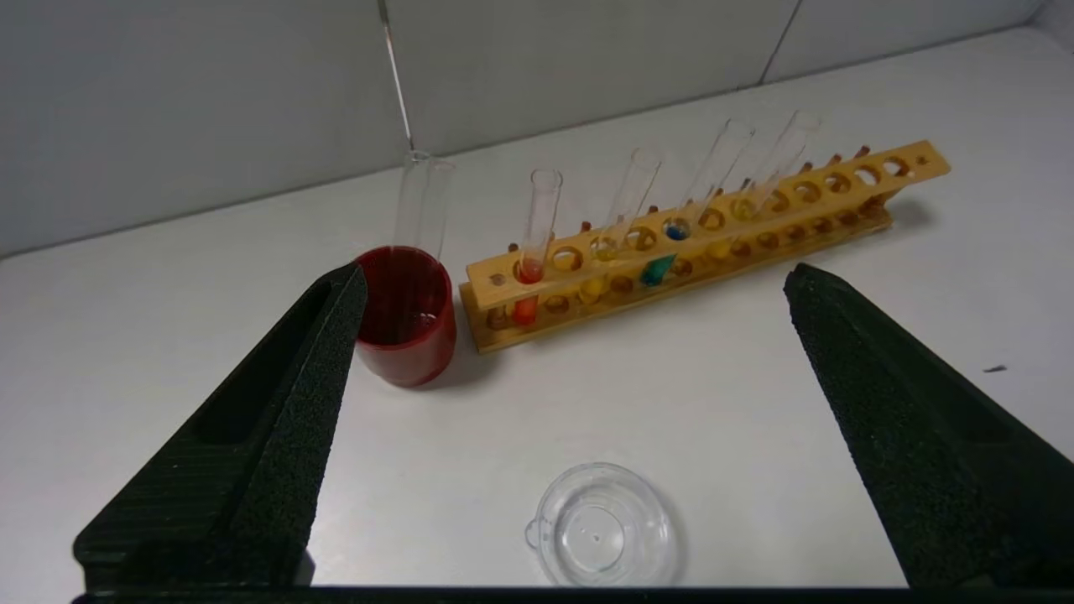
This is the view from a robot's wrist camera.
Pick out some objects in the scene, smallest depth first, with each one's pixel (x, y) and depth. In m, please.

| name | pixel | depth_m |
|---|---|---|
| clear plastic lid | [596, 524] | 0.387 |
| wooden test tube rack | [809, 210] | 0.438 |
| red cup | [407, 336] | 0.438 |
| glass test tube | [421, 203] | 0.524 |
| glass test tube | [734, 136] | 0.580 |

